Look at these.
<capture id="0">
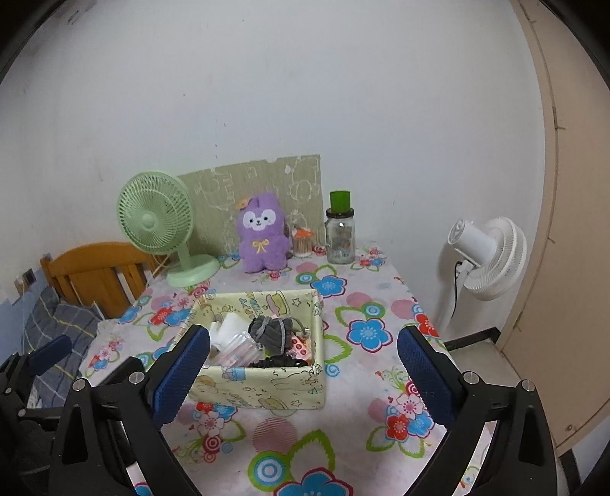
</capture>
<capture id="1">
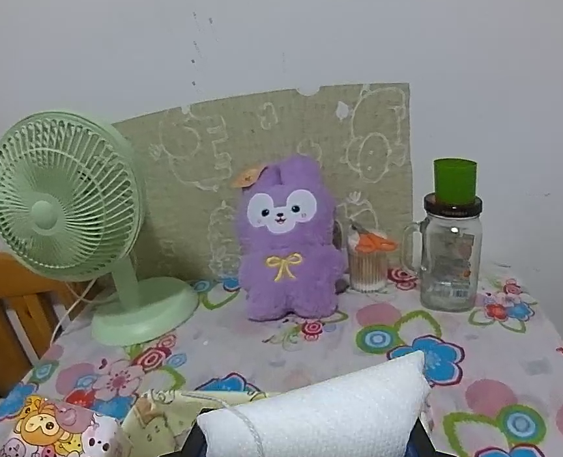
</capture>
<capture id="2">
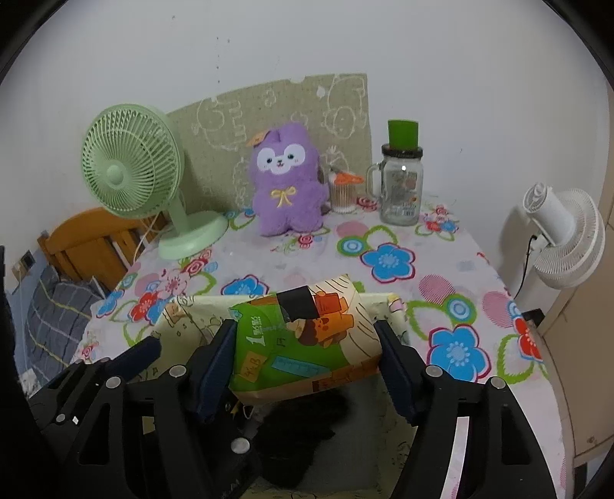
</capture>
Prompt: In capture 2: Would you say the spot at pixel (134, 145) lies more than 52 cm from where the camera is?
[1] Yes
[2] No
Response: 2

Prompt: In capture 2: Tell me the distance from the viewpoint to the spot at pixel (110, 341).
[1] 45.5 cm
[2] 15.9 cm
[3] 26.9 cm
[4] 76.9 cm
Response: 3

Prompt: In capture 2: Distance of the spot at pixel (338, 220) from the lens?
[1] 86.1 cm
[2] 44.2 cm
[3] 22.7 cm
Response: 2

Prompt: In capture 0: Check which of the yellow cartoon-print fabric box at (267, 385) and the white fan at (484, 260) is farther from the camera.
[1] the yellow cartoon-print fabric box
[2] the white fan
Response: 2

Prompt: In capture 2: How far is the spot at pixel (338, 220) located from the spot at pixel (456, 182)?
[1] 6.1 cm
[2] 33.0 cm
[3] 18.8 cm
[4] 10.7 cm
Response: 2

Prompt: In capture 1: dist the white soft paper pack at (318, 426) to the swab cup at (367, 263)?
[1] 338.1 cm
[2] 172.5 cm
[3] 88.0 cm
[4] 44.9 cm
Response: 4

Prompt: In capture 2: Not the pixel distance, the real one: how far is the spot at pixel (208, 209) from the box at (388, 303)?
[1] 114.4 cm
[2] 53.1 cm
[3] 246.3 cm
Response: 2

